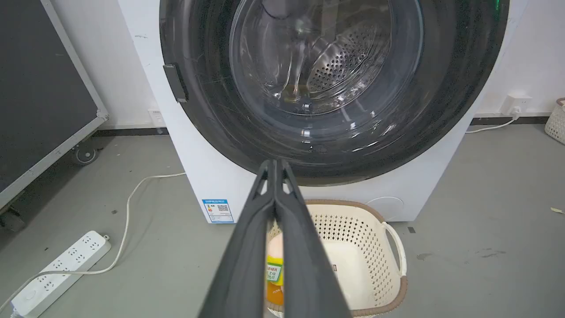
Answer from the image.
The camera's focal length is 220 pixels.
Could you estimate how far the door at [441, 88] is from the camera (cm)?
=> That's 32.7 centimetres.
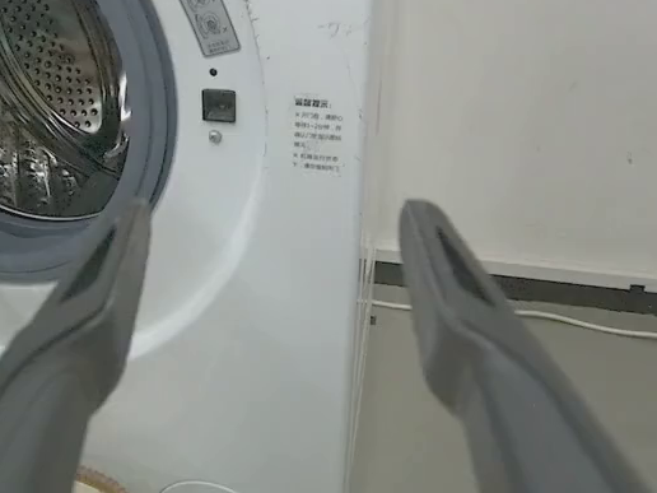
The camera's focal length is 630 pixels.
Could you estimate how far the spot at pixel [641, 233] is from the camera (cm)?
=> That's 95.4 centimetres.
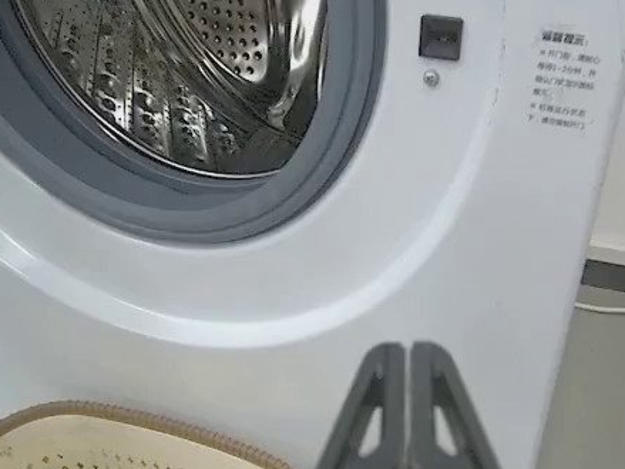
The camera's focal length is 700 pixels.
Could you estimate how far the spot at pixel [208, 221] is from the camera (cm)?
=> That's 50.5 centimetres.
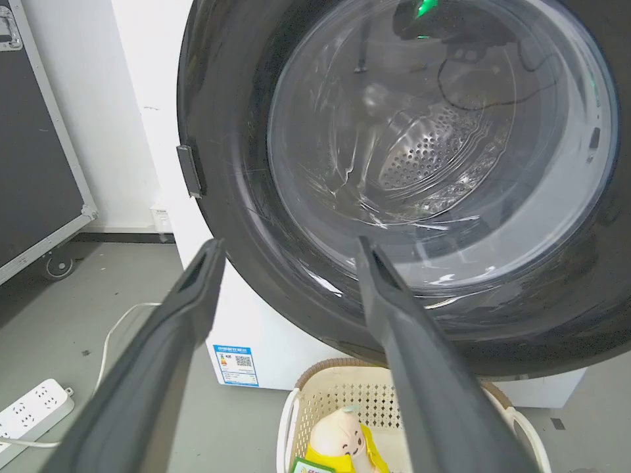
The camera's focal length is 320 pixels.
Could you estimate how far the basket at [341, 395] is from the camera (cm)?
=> That's 52.3 centimetres.
